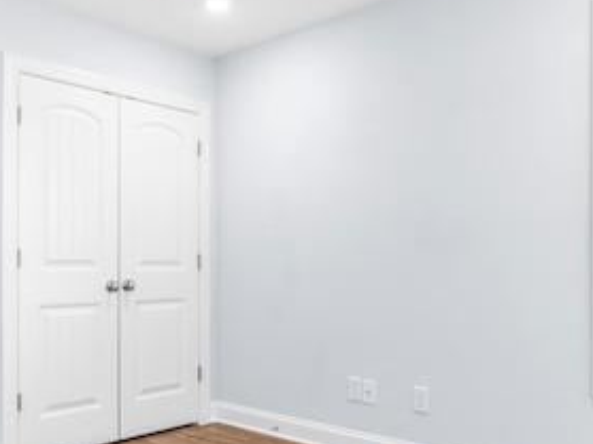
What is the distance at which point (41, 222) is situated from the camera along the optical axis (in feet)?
11.6

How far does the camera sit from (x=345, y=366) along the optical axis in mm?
3755

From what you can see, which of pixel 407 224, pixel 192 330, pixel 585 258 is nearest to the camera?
pixel 585 258

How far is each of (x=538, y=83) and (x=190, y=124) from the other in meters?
2.28

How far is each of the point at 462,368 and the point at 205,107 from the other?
252 cm

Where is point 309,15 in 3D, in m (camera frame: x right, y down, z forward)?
(0.06, -1.22, 3.96)

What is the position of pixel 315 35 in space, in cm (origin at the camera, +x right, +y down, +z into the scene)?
(11, -114, 408)

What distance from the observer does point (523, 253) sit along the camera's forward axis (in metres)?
3.10

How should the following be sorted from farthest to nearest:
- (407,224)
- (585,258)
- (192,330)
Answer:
(192,330)
(407,224)
(585,258)

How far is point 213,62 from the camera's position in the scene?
467 cm

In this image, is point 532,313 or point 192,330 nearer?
point 532,313

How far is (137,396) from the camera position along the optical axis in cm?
396

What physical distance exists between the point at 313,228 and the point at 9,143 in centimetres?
182

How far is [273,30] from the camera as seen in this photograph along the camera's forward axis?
418 cm

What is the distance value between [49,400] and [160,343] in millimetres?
846

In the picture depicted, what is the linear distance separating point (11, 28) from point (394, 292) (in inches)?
101

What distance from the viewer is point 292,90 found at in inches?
165

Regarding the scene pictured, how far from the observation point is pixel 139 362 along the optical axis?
157 inches

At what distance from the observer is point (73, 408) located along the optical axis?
3596mm

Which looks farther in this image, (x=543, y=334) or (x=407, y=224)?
(x=407, y=224)

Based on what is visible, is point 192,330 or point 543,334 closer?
point 543,334

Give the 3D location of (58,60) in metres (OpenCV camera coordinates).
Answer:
(-1.38, -0.92, 3.71)

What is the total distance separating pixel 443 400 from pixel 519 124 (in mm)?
1434
